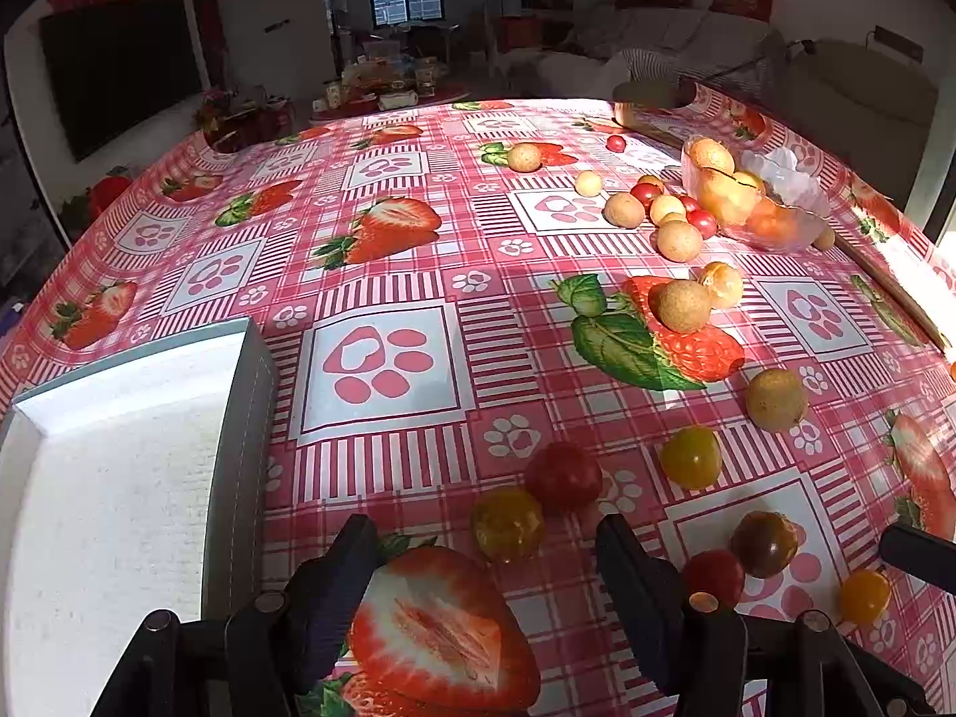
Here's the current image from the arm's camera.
[request] How must the red tomato at (563, 477) translate in the camera frame (left/right, up/down, forward/back) to arrive where the yellow-green tomato at (507, 523) is? I need it in centimetres.
[reply] left 1.8 centimeters / down 1.1 centimeters / back 1.3 centimeters
[request] I'm curious, is the yellow-green tomato at (507, 523) wider than 1 centimeter? Answer yes or no.
[reply] yes
